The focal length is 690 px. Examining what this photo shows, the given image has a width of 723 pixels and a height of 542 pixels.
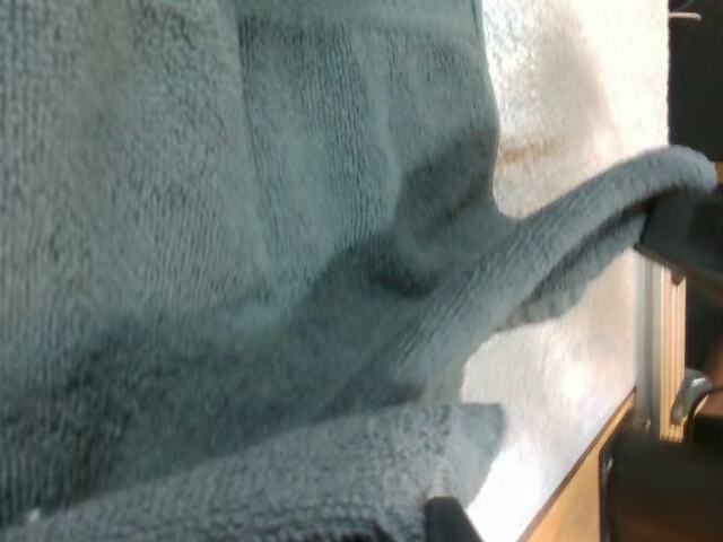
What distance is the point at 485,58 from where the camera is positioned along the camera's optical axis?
202 millimetres

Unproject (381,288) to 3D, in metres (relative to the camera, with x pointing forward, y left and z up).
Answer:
(0.151, -0.001, -0.001)

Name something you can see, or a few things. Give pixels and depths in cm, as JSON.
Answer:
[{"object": "towel", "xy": [281, 225], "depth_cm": 13.2}]

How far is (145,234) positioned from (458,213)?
3.56 inches

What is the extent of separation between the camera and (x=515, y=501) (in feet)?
1.19

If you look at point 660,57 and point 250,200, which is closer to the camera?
point 250,200

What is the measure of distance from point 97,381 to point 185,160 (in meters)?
0.04

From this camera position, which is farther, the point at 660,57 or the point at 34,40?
the point at 660,57

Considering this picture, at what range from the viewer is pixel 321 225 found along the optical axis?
14.2cm

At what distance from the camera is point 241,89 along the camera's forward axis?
115 millimetres

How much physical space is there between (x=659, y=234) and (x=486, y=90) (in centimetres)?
6.3

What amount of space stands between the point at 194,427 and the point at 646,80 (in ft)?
1.59

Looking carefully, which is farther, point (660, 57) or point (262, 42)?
point (660, 57)

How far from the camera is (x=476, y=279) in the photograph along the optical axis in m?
0.14

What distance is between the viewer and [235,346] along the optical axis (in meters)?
0.12

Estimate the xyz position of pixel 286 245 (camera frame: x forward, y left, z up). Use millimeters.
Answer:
(133, 17, 7)

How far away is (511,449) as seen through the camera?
1.156ft

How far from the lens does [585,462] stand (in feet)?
1.49
